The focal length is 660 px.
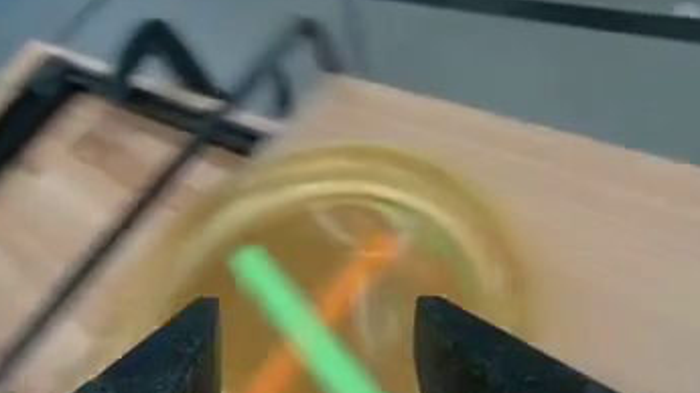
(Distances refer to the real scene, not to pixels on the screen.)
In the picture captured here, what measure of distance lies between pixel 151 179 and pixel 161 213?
4.5cm

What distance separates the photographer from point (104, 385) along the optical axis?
6.9cm

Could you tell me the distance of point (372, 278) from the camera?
23.3 cm

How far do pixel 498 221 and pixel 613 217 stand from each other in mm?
36

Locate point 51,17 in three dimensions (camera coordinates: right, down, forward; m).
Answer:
(-1.380, -0.833, 2.895)

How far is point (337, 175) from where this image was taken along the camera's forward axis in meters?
0.259

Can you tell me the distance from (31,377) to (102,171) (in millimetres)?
201

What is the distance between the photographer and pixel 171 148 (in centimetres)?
56.6

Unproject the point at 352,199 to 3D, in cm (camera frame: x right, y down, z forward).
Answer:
(0.0, 0.1, 25.4)

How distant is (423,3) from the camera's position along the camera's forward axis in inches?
76.38

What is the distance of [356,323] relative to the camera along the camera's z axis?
0.224 meters

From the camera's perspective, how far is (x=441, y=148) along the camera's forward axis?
261 mm

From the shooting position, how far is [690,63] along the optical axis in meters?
1.475

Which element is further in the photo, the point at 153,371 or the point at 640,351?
the point at 640,351

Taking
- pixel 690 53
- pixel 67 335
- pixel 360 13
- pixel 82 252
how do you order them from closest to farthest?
pixel 67 335 → pixel 82 252 → pixel 690 53 → pixel 360 13

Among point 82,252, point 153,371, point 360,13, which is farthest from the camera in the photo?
point 360,13

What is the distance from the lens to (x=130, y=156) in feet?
1.905

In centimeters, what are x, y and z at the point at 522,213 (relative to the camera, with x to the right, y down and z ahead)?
(5.7, 0.6, 23.1)

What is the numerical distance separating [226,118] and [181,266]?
0.295 metres

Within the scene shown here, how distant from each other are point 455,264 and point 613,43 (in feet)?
4.973

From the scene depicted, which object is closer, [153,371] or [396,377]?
[153,371]

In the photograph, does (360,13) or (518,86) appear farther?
(360,13)

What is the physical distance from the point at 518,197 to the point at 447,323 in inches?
5.79
